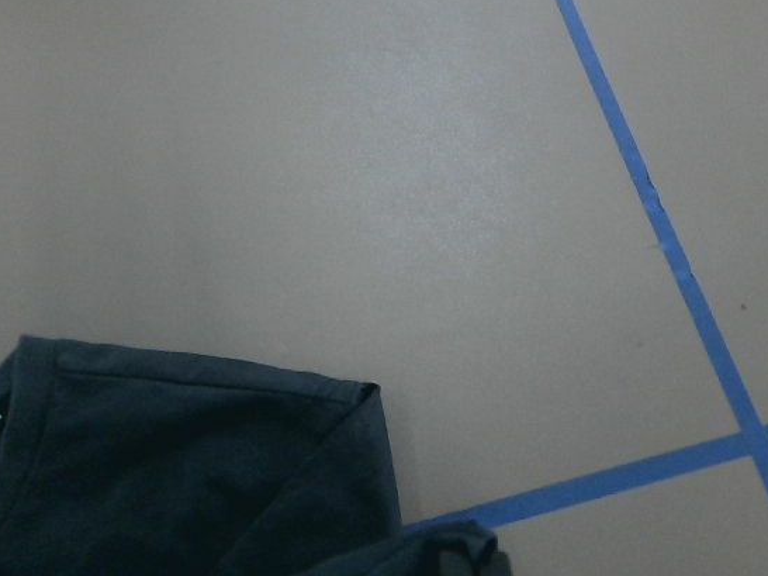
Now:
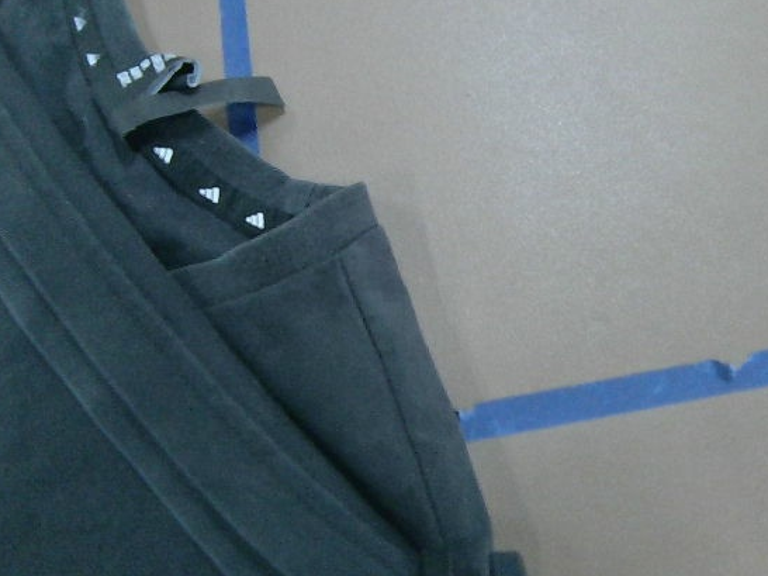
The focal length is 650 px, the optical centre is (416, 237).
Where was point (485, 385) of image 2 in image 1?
out of view
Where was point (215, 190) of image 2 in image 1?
out of view
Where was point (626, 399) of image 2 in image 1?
out of view
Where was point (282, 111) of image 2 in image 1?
out of view
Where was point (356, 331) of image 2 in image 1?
out of view
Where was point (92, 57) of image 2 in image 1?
out of view
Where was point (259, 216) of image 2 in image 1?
out of view
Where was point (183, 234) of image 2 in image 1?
out of view
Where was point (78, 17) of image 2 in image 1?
out of view
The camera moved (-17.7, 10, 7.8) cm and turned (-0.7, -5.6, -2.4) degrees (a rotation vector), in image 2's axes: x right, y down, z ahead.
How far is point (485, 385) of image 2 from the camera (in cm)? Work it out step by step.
In image 1: out of view, so can't triangulate
Estimated depth ~ 18.3 cm
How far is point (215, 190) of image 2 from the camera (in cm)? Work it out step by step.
In image 1: out of view, so can't triangulate
Estimated depth ~ 20.7 cm
